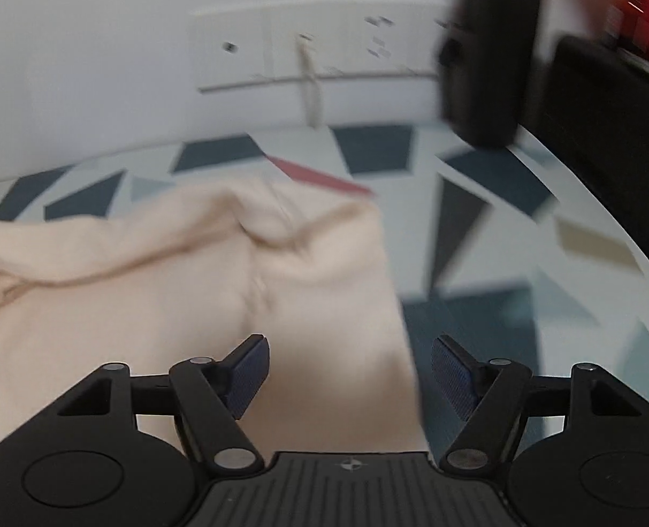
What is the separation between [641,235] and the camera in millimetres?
309

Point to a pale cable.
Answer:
(310, 92)

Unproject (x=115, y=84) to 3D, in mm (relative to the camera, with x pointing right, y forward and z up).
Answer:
(-264, 416, 218)

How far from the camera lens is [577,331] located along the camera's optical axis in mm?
241

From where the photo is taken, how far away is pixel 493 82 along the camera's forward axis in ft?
1.23

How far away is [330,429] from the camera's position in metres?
0.21

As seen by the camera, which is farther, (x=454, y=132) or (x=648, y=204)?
(x=454, y=132)

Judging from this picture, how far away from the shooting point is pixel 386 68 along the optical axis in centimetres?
43.6

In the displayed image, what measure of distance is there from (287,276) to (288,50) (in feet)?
0.94

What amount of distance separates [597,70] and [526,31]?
9.4 centimetres

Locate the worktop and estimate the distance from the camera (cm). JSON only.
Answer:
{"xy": [508, 269], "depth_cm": 28.9}

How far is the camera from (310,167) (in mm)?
407

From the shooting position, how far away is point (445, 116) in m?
0.48

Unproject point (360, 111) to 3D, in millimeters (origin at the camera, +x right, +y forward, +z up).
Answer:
(43, 472, 187)

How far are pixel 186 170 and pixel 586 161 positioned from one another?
45.3 cm

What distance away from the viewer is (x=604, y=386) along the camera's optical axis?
0.07 metres

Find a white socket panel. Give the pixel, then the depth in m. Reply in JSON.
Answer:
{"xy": [315, 47], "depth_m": 0.414}

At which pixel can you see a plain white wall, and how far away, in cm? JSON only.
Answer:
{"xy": [134, 1], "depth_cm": 35.1}

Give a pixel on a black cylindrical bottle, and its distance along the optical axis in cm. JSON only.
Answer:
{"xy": [496, 43], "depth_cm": 34.3}

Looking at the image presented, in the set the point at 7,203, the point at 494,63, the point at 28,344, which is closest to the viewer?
the point at 28,344

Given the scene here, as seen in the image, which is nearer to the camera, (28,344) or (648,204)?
(28,344)

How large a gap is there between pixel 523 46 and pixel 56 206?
55.1cm
